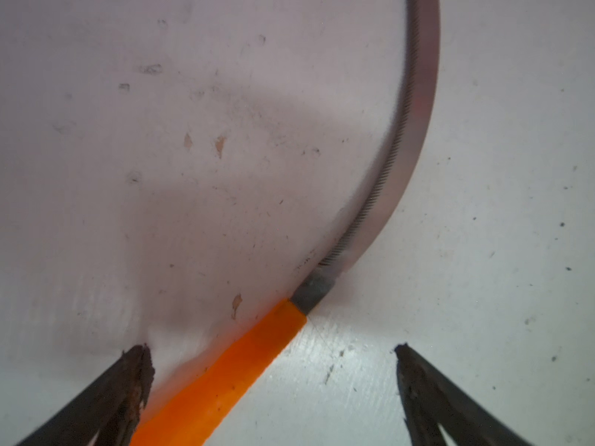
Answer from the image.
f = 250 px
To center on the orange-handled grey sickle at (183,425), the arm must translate left.
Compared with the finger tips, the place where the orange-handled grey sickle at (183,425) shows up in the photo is lower.
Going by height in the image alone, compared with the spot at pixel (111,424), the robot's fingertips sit higher.
